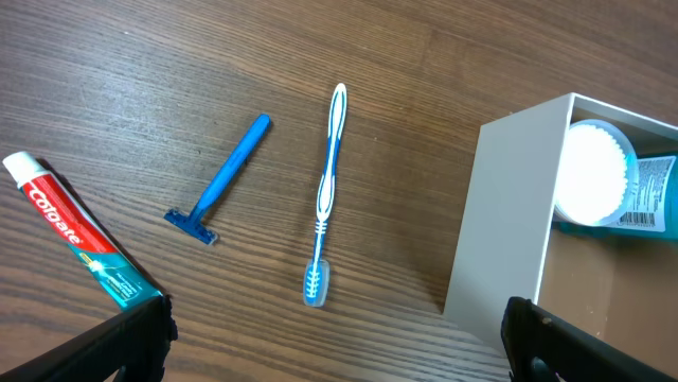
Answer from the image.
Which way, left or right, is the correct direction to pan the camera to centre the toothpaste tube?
left
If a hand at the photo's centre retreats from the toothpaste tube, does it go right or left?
right
